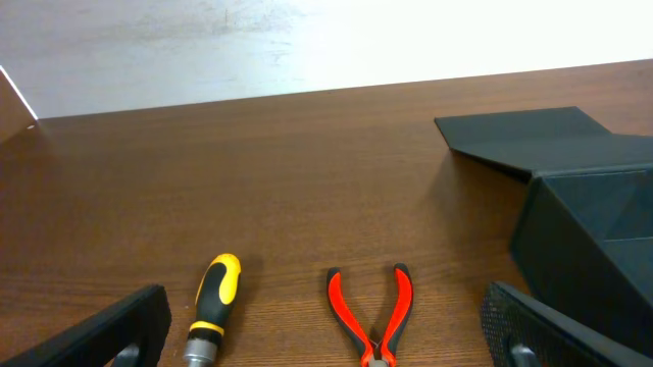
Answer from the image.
Which lies at a shorter distance from the camera: the spot at pixel (415, 22) or the spot at pixel (365, 170)? Answer: the spot at pixel (365, 170)
Does the spot at pixel (174, 286) lie farther from the camera than the spot at pixel (307, 179)? Answer: no
Is the spot at pixel (300, 309) less than 190 millimeters from the camera? Answer: no
How far off is the spot at pixel (46, 285) from whoever took this picture in millimetres? Answer: 305 millimeters
Let me know the depth of the spot at pixel (360, 42). Use millimetres. Answer: 557 millimeters
